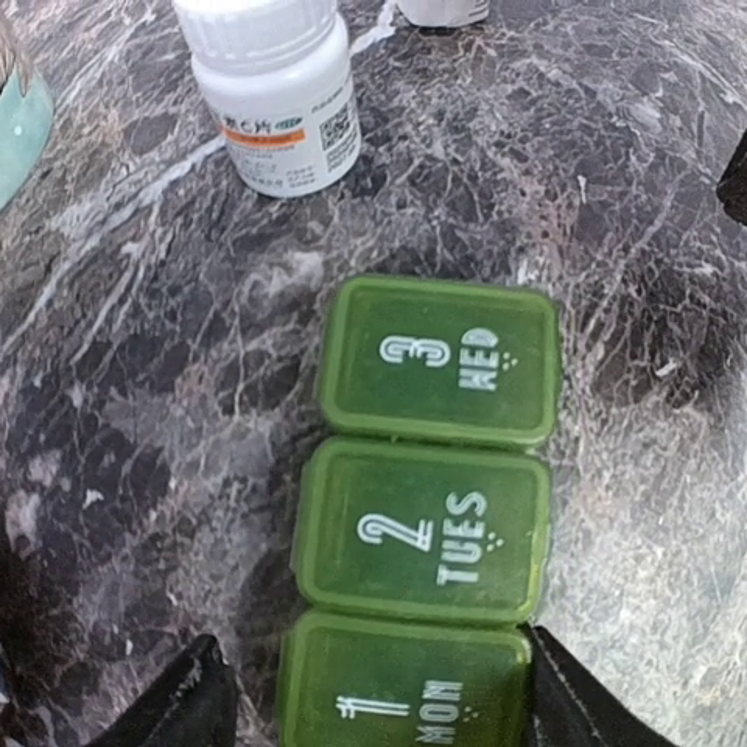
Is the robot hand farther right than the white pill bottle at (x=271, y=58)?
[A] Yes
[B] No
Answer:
A
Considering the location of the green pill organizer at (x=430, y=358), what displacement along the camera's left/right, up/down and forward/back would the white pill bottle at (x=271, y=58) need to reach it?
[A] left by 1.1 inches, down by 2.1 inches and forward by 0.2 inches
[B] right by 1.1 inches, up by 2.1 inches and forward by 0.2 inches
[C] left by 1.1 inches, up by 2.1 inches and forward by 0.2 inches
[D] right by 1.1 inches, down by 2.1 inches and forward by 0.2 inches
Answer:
D
